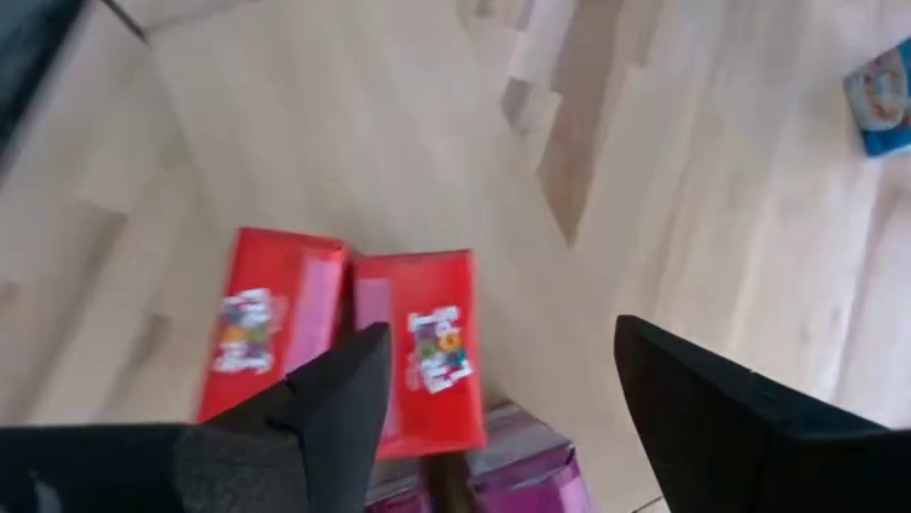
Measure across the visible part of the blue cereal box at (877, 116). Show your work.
True size ≈ 7.4 cm
Endpoints: (877, 57), (877, 154)
Apparent size = 154 - 57 = 97 px
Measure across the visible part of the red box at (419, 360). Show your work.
True size ≈ 6.9 cm
Endpoints: (411, 256), (427, 453)
Apparent size = √((427 - 411)² + (453 - 256)²) = 198 px
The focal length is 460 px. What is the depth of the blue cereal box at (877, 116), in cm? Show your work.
Distance from the camera = focal length · true size / apparent size = 460 · 7.4 / 97 = 35.1 cm
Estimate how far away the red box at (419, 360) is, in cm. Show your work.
Distance from the camera = focal length · true size / apparent size = 460 · 6.9 / 198 = 16.0 cm
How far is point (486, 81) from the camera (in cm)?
31.3
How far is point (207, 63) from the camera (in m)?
0.301
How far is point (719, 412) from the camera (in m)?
0.068
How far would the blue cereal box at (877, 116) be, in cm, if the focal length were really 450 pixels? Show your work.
Distance from the camera = focal length · true size / apparent size = 450 · 7.4 / 97 = 34.3 cm
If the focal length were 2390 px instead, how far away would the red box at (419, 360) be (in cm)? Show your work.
Distance from the camera = focal length · true size / apparent size = 2390 · 6.9 / 198 = 83.3 cm
